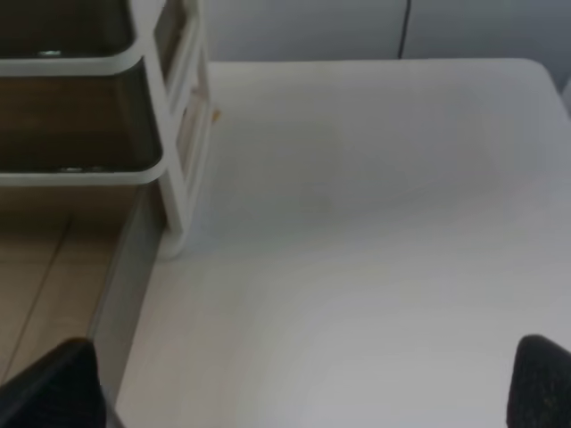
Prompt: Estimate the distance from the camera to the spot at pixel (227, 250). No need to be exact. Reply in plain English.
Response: Its depth is about 453 millimetres.

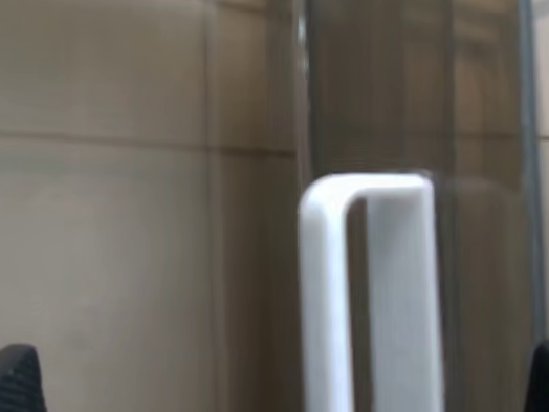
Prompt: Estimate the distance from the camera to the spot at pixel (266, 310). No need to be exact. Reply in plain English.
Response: Its depth is about 315 millimetres.

